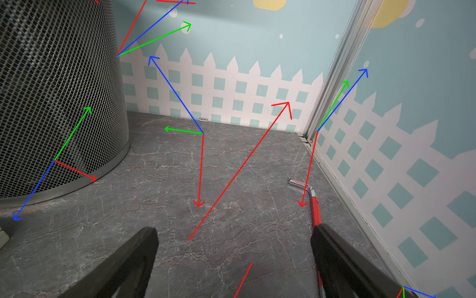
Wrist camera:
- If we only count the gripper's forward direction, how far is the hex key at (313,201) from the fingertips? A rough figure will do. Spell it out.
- sixteen centimetres
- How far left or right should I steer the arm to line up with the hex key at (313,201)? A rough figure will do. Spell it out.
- right by thirteen centimetres
